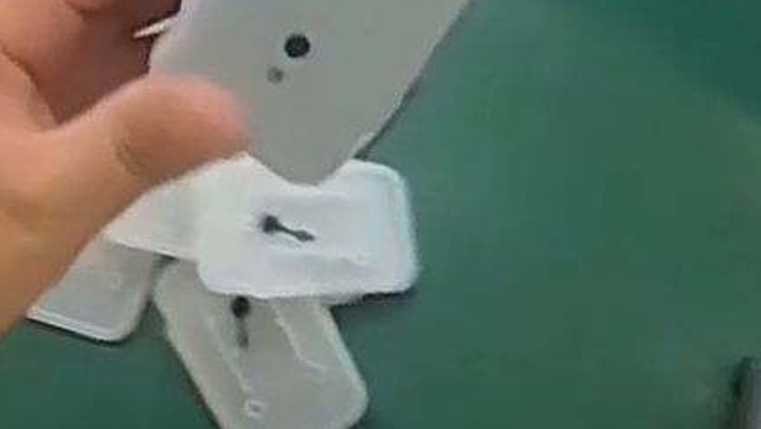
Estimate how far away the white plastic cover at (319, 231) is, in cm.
40.8
